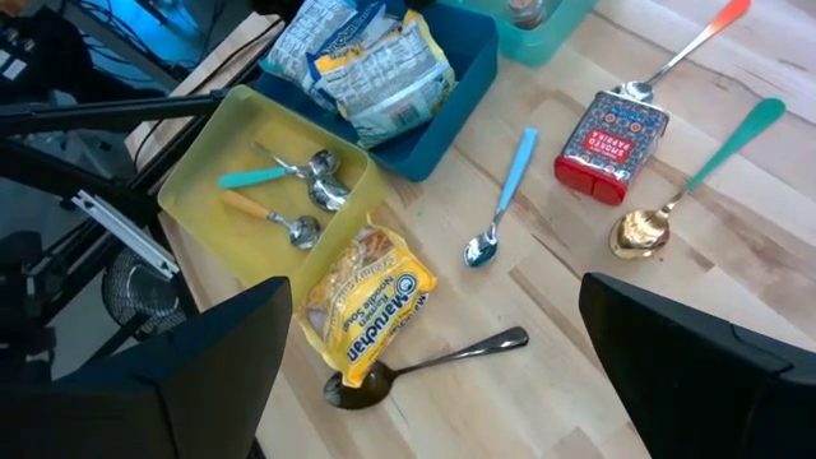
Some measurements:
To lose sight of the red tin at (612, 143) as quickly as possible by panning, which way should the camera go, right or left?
left
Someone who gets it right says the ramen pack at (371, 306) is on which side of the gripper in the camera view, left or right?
left
